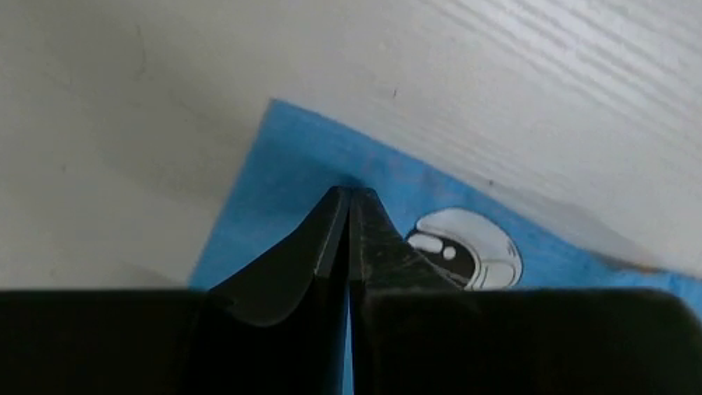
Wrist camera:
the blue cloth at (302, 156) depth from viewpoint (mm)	143
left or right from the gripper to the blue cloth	left
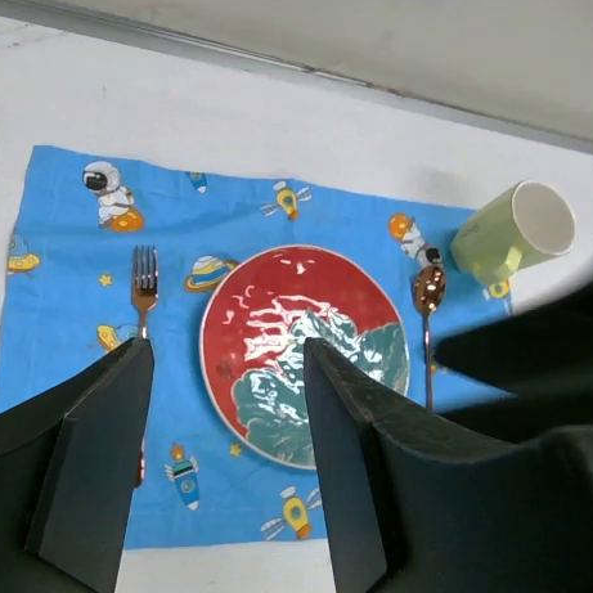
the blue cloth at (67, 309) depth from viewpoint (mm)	441
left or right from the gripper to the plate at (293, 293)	right
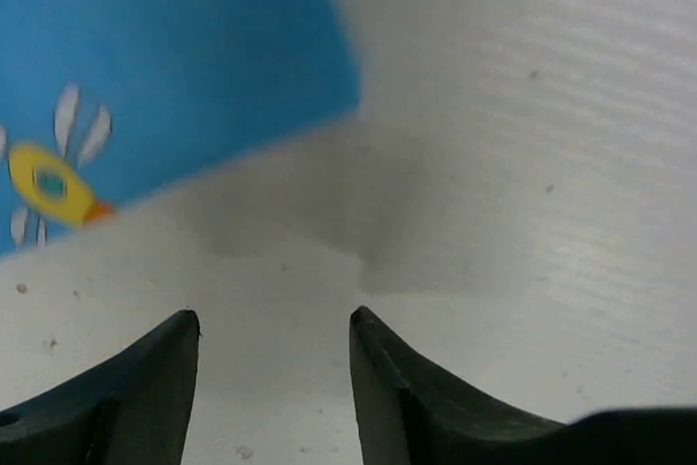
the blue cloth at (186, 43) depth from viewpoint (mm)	129
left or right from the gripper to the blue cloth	left
